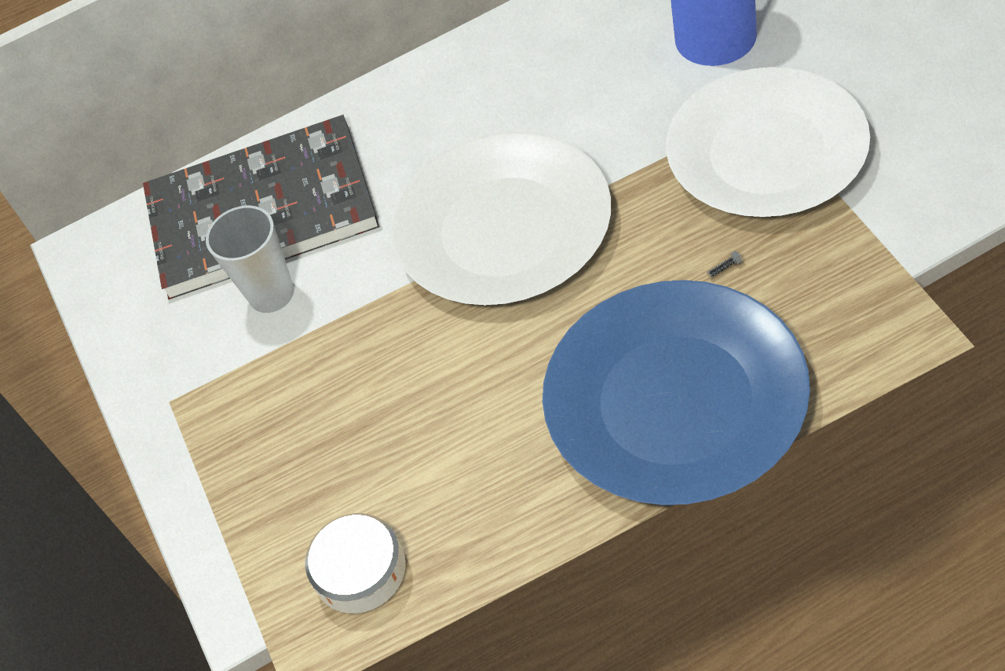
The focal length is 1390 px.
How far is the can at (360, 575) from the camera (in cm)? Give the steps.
True size ≈ 8.7 cm
Edges: (333, 520), (376, 607)
Apparent size = √((376 − 333)² + (607 − 520)²) = 97 px
Distance from the camera = focal length × true size ÷ apparent size = 1390 × 8.7 ÷ 97 = 124.7 cm
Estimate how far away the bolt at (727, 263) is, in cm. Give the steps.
True size ≈ 3.8 cm
Edges: (707, 276), (740, 255)
Apparent size = √((740 − 707)² + (276 − 255)²) = 39 px
Distance from the camera = focal length × true size ÷ apparent size = 1390 × 3.8 ÷ 39 = 135.4 cm
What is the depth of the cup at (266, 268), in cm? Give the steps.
True size ≈ 11.1 cm
Edges: (224, 213), (290, 299)
Apparent size = √((290 − 224)² + (299 − 213)²) = 108 px
Distance from the camera = focal length × true size ÷ apparent size = 1390 × 11.1 ÷ 108 = 142.9 cm
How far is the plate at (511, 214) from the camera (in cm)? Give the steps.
True size ≈ 22.9 cm
Edges: (396, 253), (606, 183)
Apparent size = √((606 − 396)² + (253 − 183)²) = 221 px
Distance from the camera = focal length × true size ÷ apparent size = 1390 × 22.9 ÷ 221 = 144.0 cm
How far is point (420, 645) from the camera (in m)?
2.10
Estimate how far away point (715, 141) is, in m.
1.47
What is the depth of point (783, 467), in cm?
215.9
